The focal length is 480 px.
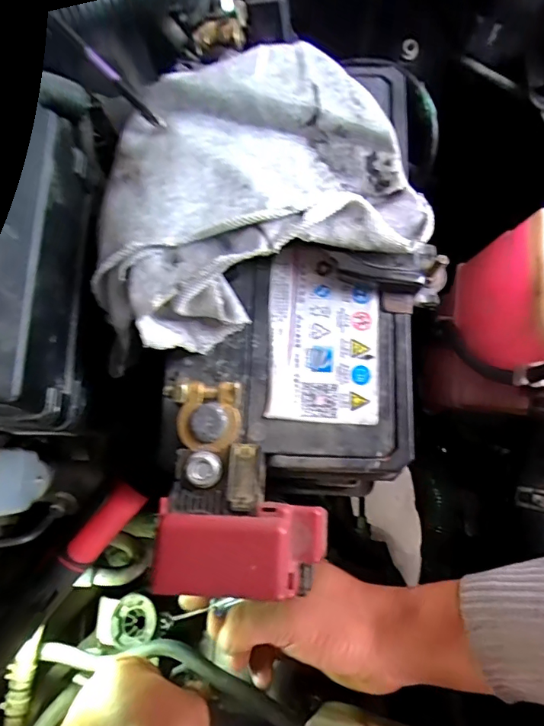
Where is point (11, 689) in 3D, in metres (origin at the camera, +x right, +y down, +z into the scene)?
(-0.176, 0.221, 0.322)

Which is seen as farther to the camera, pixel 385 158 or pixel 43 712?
pixel 43 712

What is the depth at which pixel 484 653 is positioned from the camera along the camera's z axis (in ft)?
0.828

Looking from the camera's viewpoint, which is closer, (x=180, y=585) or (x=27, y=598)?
(x=180, y=585)

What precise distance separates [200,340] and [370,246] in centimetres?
9.6

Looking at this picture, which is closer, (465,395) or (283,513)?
(283,513)

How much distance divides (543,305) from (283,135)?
0.203m

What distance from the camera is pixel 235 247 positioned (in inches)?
8.82

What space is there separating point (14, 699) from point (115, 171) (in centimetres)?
34.6

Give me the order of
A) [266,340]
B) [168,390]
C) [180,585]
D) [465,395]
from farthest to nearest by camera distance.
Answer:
[465,395], [266,340], [168,390], [180,585]

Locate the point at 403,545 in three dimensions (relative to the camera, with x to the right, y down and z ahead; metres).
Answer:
(0.267, 0.370, 0.965)

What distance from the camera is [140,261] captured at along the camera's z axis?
0.223 meters

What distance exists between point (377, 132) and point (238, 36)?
128 mm

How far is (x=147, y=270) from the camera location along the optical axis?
0.224m

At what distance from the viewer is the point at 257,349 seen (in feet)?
0.797

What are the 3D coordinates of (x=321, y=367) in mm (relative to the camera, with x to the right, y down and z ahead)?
(25, 3, 240)

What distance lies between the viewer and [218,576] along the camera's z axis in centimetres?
17.9

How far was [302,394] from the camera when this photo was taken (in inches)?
9.35

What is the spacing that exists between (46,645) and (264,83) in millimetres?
388

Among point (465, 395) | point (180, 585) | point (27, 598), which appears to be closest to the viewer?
point (180, 585)

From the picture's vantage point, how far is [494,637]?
0.249 meters

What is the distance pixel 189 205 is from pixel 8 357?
10.4 centimetres

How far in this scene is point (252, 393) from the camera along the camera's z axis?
0.780ft
